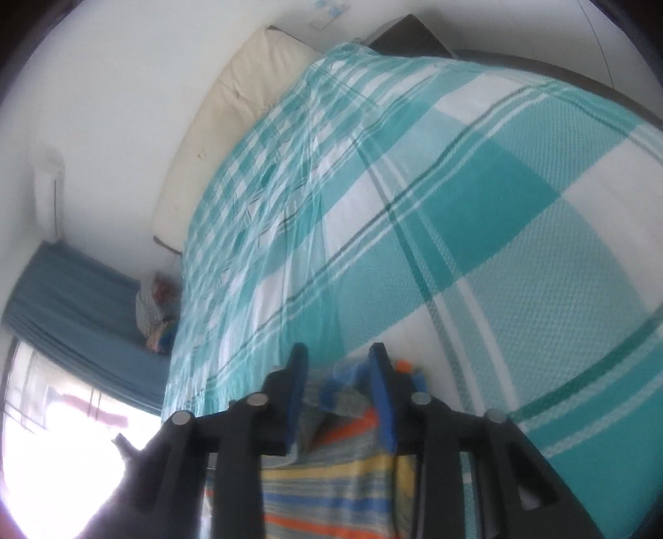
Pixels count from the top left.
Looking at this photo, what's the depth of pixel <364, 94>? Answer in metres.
around 0.397 metres
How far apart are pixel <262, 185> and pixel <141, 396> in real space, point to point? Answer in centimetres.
around 192.5 centimetres
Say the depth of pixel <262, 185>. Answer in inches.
around 32.8 inches
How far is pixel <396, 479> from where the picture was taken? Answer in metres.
around 0.100 metres
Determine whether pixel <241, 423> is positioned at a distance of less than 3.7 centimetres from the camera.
no
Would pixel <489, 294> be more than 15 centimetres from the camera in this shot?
no
